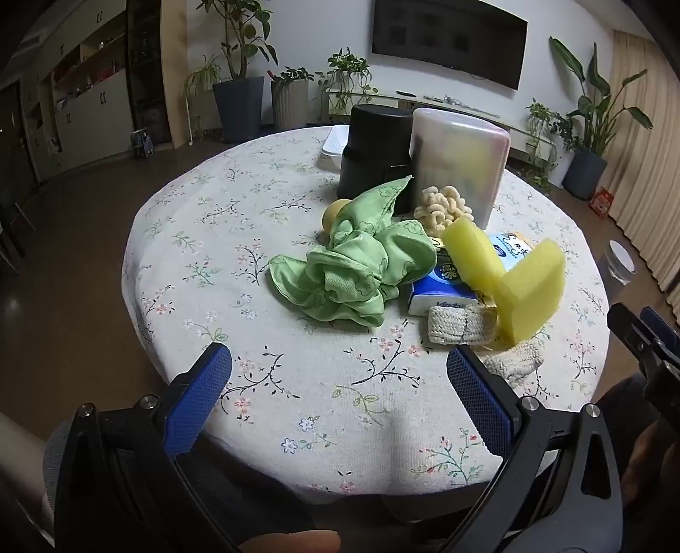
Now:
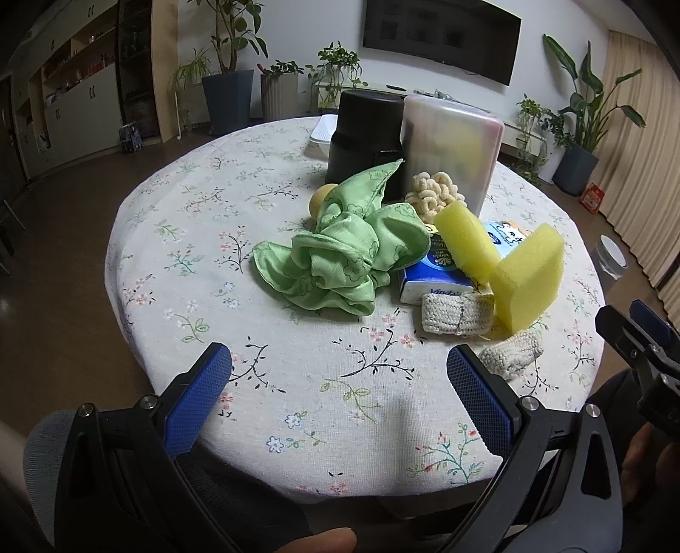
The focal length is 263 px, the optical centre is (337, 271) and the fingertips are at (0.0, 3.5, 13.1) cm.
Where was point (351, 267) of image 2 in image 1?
[362, 282]
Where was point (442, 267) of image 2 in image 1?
[448, 281]
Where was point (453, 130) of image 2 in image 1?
[461, 144]
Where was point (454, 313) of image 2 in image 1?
[459, 325]
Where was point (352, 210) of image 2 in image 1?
[363, 227]
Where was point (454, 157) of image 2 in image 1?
[462, 171]
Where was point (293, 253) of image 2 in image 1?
[308, 269]
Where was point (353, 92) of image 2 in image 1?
[364, 105]
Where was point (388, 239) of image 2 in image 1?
[397, 255]
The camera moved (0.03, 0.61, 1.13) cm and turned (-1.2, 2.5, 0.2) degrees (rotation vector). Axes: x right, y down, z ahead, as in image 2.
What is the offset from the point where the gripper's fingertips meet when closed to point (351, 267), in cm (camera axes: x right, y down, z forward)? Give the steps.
Same point in image 1: (362, 282)
Lens distortion: small
Corrected for the turn = (362, 282) rotated by (1.2, -2.5, -0.2) degrees = (350, 276)
Shift in y = 276 - 267 = 9 px, too small to triangulate
Depth by eye ≈ 14.7 cm
Right of the camera = (x - centre x) * depth / focal length = (351 - 337) * 14.7 / 263 = 0.8 cm
Down from the camera = (y - centre y) * depth / focal length = (267 - 271) * 14.7 / 263 = -0.2 cm
From the fingertips = (right, down, depth) - fingertips = (0.8, -0.2, 14.7) - (0.0, 3.5, 13.1) = (0.8, -3.7, 1.6) cm
Between the fingers? no
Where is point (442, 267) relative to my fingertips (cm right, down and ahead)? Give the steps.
Same point in image 1: (448, 281)
Lens distortion: small
Corrected for the turn = (448, 281) rotated by (1.2, -2.5, -0.2) degrees = (435, 275)
Shift in y = 275 - 267 = 8 px, too small to triangulate
Depth by eye ≈ 17.7 cm
Right of the camera ≈ 7.4 cm
Down from the camera ≈ -0.3 cm
From the fingertips = (right, down, depth) - fingertips = (7.4, -0.3, 17.7) - (0.0, 3.5, 13.1) = (7.4, -3.8, 4.6) cm
Between the fingers? no
